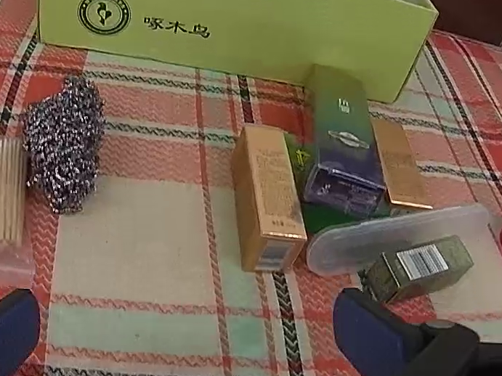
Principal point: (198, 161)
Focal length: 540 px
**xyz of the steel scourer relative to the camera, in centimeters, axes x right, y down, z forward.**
(-5.8, -0.9, 26.0)

